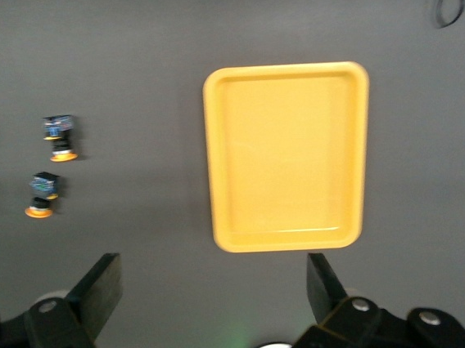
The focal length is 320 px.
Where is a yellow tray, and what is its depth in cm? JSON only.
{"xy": [286, 123], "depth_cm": 55.6}
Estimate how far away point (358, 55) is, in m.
0.527
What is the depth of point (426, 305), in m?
0.647
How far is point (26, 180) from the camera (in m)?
0.595
